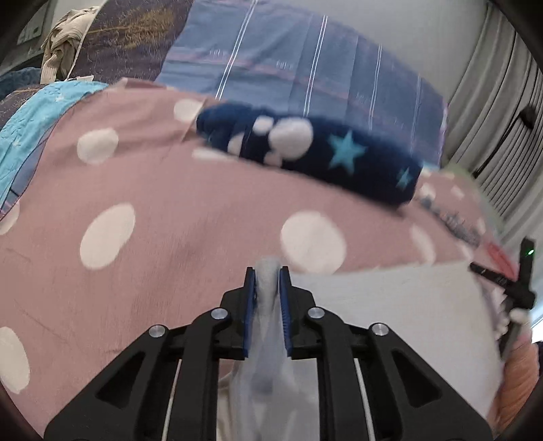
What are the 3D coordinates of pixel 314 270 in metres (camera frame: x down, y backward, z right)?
(0.042, -0.170, 0.038)

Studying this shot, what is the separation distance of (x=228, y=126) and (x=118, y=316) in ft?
0.905

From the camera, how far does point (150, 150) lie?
25.4cm

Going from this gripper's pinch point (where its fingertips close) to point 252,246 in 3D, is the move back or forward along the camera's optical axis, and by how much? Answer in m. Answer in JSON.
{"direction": "forward", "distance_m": 0.041}

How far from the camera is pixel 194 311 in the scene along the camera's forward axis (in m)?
0.123

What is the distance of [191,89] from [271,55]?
12.32 inches

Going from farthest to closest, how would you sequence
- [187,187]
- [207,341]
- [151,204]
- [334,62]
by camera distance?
1. [334,62]
2. [187,187]
3. [151,204]
4. [207,341]

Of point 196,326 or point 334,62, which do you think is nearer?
point 196,326

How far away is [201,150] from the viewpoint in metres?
0.273

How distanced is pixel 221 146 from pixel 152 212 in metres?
0.171

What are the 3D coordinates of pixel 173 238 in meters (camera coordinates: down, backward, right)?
(0.014, -0.155, -0.077)

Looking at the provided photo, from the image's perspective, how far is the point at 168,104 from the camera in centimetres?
32.3

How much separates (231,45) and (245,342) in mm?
835

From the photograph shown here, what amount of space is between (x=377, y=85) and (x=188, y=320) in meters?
1.033

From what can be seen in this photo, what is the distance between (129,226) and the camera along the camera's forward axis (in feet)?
0.493

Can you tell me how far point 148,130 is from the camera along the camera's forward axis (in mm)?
276

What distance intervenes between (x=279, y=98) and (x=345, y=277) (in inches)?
26.02

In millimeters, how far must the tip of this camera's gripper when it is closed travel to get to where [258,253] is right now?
39

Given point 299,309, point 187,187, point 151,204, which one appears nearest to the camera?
point 299,309

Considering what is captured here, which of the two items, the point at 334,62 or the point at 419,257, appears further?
the point at 334,62

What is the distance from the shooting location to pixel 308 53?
59.9 centimetres

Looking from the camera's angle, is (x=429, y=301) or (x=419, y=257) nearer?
(x=429, y=301)

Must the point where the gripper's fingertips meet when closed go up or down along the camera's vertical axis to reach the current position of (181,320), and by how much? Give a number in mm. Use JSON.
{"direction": "down", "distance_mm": 30}

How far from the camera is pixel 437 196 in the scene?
0.578 m

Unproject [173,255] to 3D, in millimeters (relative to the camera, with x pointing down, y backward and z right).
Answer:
(27, -146, -72)

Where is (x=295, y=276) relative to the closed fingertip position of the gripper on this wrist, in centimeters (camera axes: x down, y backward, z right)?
(0.9, -2.7, 2.1)

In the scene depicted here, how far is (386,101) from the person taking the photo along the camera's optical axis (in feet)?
2.393
